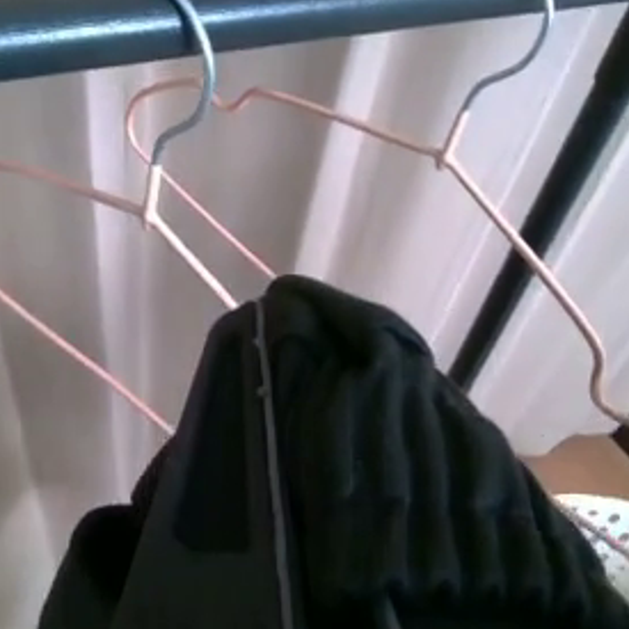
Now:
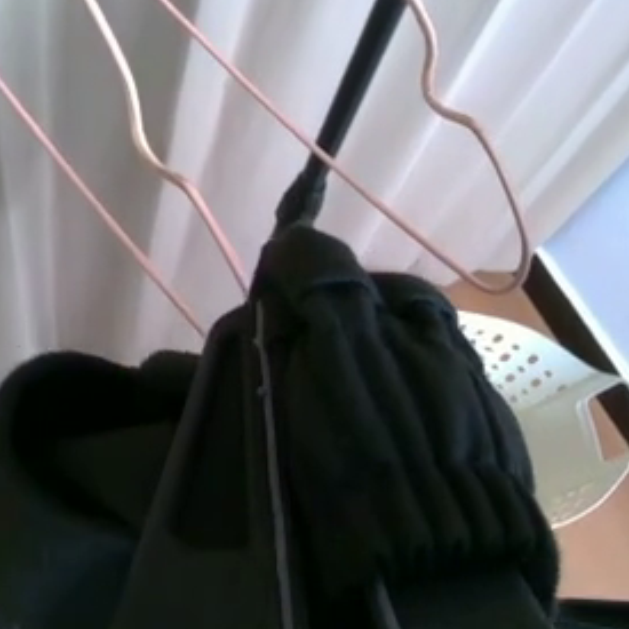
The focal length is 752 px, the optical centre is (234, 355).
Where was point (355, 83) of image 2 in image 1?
[487, 338]
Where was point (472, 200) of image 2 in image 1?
[565, 374]
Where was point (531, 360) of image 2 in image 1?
out of view
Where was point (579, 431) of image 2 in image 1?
out of view
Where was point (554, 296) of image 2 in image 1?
out of view
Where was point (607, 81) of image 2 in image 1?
out of view
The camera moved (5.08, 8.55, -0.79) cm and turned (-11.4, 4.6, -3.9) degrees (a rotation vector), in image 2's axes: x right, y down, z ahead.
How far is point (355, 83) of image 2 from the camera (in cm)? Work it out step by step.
Match in image 1: (487, 338)
Lens distortion: small
Without the rotation = (487, 338) rotated by (11.4, -4.6, 3.9) degrees = (432, 203)
Shift in y = 203 - 83 = 120 px
Pixels from centre = 203 - 355 = -152 px
Depth = (focal length * move down - pixels from centre * move ahead) / shift = (752 * 8.55 - (-152) * (-0.79)) / 120 = (6429.6 - 120.08) / 120 = 6309.52 / 120 = 52.6 cm
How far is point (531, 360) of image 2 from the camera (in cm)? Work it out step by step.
Match in image 1: out of view, so can't triangulate
Estimated depth: about 130.0 cm
